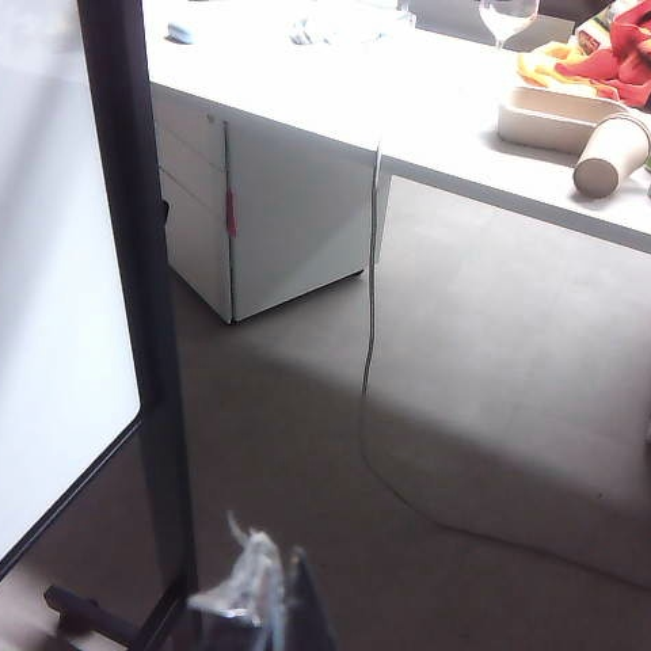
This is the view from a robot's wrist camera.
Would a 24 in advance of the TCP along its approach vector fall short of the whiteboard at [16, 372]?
No.
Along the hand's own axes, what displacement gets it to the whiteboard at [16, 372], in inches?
7.6 in left, then 5.2 in down, then 10.1 in forward.
